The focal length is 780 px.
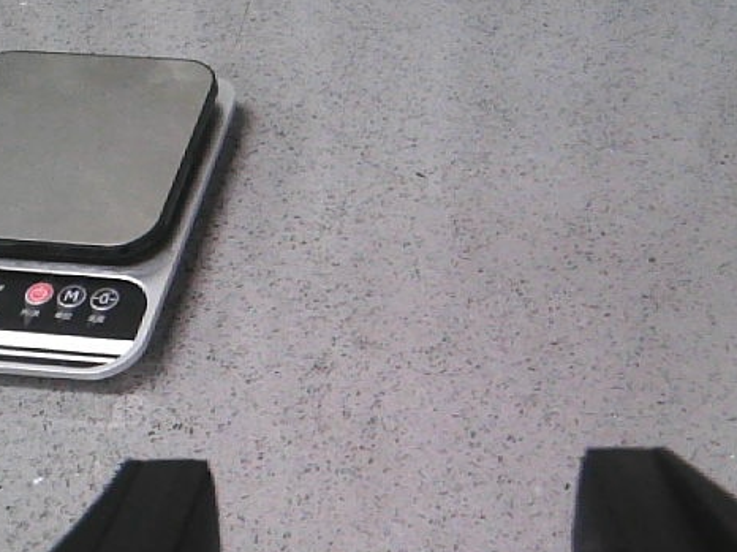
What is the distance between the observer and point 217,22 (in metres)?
0.527

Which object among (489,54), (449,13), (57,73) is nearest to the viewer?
(57,73)

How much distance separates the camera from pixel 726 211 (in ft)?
1.312

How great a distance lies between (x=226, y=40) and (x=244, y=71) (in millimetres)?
38

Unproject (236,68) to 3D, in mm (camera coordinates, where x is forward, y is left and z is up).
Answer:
(492, 82, 129)

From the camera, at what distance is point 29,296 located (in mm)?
341

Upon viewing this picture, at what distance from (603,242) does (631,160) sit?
67mm

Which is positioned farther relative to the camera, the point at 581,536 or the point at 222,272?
the point at 222,272

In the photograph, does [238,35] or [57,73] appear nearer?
[57,73]

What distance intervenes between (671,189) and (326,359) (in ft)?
0.684

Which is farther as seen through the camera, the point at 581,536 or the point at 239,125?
the point at 239,125

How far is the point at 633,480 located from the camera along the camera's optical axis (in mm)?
104

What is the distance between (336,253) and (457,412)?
0.347 ft

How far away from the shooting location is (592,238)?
39.0 centimetres

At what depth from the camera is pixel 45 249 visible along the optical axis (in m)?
0.348

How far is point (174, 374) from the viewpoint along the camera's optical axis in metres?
0.339

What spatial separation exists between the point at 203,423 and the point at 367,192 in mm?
155

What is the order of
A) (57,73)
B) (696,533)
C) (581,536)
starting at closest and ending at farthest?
(696,533) < (581,536) < (57,73)

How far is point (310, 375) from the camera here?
0.337m

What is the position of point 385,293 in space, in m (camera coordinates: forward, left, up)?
(0.368, -0.008, -0.008)

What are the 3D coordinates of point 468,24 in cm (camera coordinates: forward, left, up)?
(52.1, -6.6, 16.6)

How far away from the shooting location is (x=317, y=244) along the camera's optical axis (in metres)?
0.389

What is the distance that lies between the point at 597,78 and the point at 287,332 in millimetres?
260
